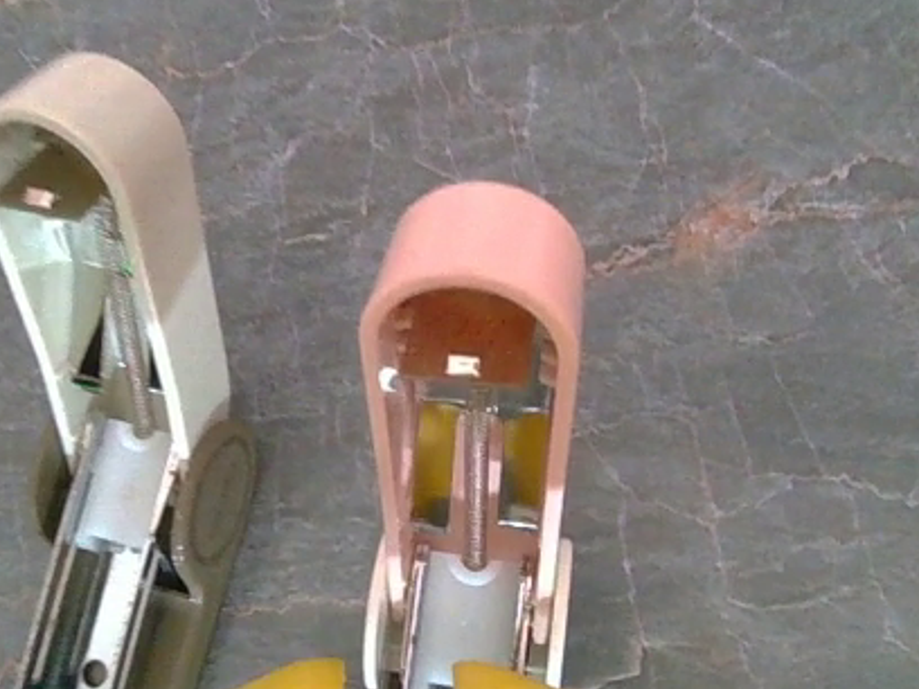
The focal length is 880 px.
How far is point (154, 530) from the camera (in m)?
0.13
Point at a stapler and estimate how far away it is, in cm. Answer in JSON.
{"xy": [474, 309], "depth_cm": 9.1}
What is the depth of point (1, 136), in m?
0.10
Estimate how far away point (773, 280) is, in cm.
15.1
